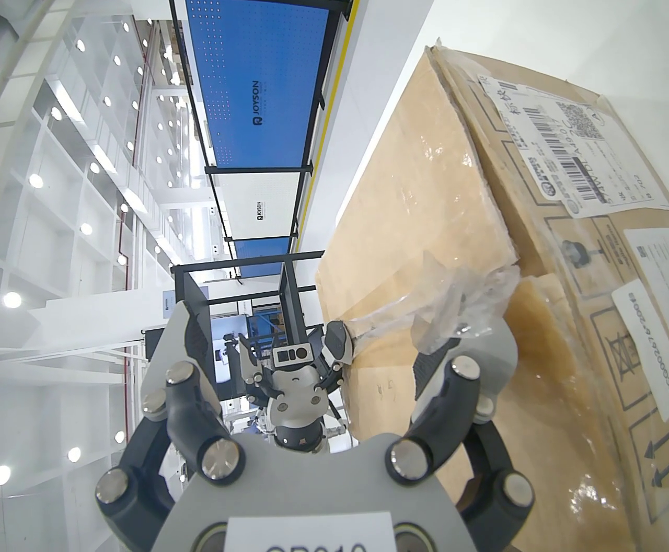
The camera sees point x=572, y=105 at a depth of 13.3 cm.
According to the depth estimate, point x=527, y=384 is 9.7 cm from the camera.
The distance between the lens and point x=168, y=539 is 4.6 cm.
